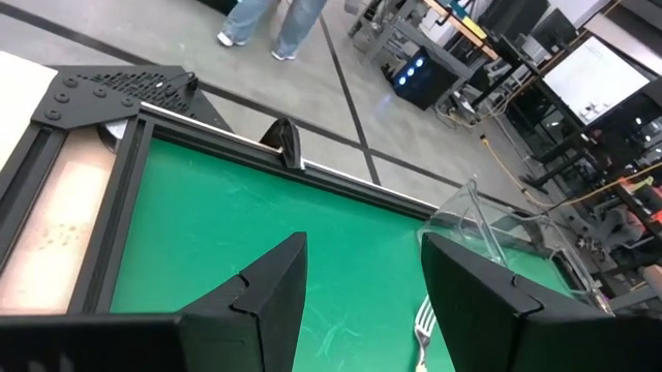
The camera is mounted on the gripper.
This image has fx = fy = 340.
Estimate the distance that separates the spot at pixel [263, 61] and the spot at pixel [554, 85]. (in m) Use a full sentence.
distance from the spot at pixel [263, 61] to the spot at pixel [554, 85] is roughly 4.54 m

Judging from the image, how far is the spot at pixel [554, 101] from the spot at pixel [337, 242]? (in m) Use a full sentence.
Measured in 3D, the distance from the spot at pixel [554, 101] to the spot at pixel [337, 242] is 5.56 m.

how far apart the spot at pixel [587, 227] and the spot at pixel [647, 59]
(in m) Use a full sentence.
The spot at pixel [647, 59] lies at a distance from the spot at pixel [587, 227] of about 2.20 m.

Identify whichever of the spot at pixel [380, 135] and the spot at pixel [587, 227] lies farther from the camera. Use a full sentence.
Comparing how far the spot at pixel [380, 135] and the spot at pixel [587, 227] are from the camera, the farther is the spot at pixel [587, 227].

